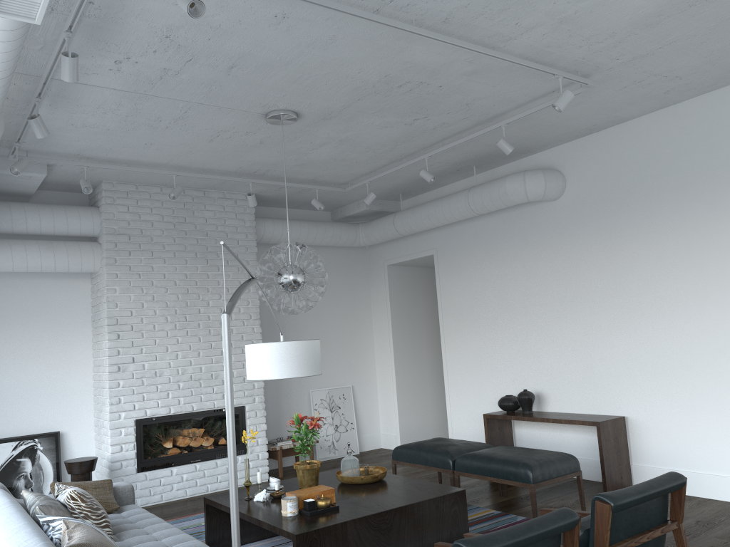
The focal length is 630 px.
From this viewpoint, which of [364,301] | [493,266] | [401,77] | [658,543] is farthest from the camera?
[364,301]

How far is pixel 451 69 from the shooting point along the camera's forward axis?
4283 millimetres

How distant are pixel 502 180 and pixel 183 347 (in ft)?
12.1

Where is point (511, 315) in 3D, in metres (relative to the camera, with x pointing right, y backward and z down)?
(1.56, -6.72, 0.45)

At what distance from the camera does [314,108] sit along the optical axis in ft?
15.8

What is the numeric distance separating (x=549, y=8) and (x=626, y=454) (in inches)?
152

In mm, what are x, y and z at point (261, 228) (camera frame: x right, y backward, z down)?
(-1211, -7379, -528)

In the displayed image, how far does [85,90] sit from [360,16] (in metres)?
2.03

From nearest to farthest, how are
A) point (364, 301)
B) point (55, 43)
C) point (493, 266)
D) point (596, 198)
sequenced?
1. point (55, 43)
2. point (596, 198)
3. point (493, 266)
4. point (364, 301)

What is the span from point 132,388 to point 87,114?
282cm

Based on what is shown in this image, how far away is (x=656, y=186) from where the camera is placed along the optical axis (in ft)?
17.8

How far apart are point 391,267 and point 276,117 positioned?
4.00 metres

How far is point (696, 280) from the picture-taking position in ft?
16.9

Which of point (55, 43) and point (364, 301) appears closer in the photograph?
point (55, 43)

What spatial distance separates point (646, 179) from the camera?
549 centimetres

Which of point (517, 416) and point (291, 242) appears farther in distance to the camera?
point (517, 416)

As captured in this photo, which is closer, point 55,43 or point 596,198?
point 55,43

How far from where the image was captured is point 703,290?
5.09m

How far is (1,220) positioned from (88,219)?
2.47 ft

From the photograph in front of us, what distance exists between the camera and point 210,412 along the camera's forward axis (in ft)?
21.8

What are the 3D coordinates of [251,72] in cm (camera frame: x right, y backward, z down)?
(-74, -410, -131)

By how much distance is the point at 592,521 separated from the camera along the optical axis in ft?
9.16

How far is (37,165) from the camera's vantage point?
5.55 meters
